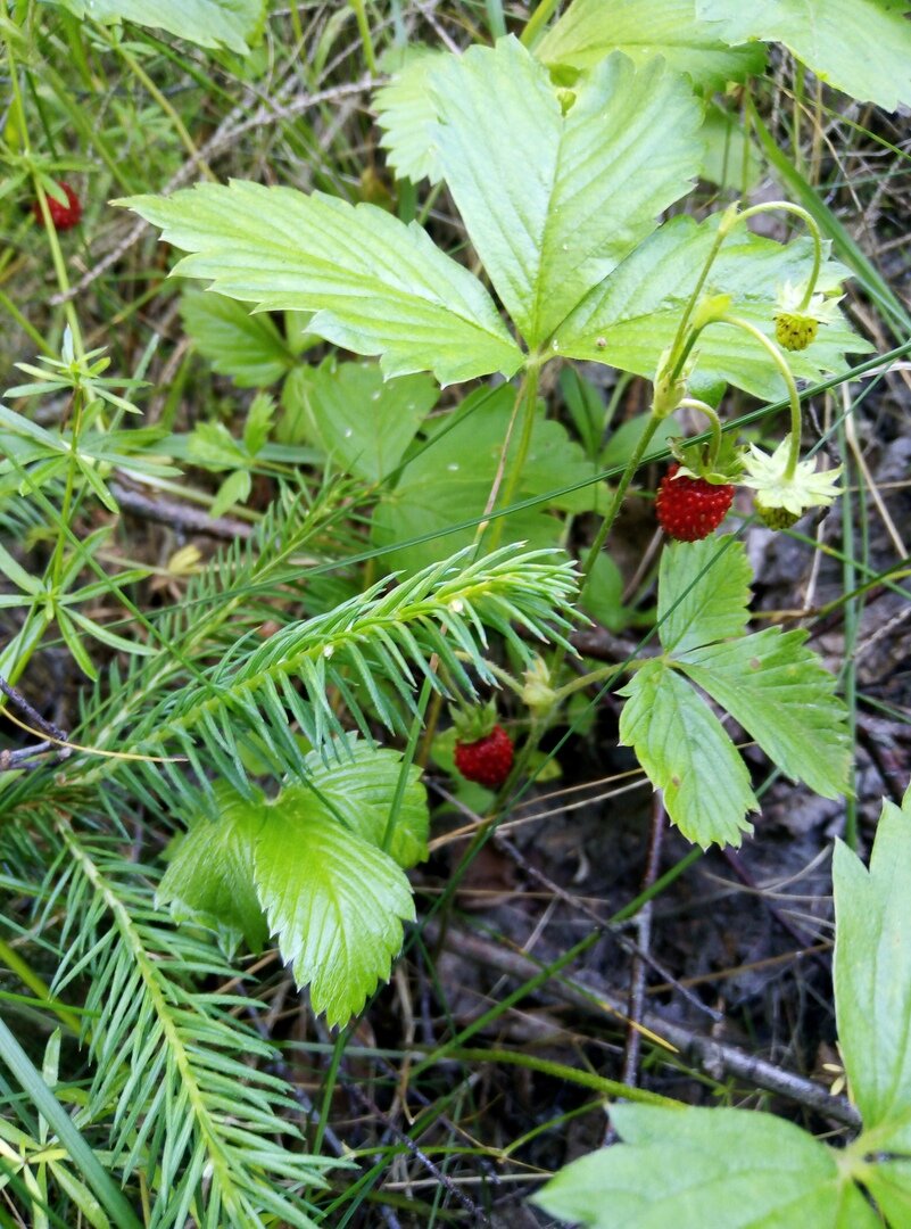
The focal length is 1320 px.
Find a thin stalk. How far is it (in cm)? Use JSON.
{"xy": [520, 459], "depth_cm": 19.1}
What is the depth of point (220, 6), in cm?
21.5
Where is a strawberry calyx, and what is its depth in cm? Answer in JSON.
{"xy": [707, 462], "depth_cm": 17.2}
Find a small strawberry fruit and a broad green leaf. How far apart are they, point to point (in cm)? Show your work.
Small strawberry fruit: at (481, 747), depth ≈ 19.9 cm
Broad green leaf: at (339, 273), depth ≈ 19.1 cm
Gap in the image plane ≈ 7.2 cm
Depth gap = 19.9 - 19.1 = 0.8 cm
Total distance = sqrt(gap in the image plane^2 + depth gap^2) = sqrt(7.2^2 + 0.8^2) = 7.2 cm
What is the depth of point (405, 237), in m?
0.19
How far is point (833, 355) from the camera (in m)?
0.18
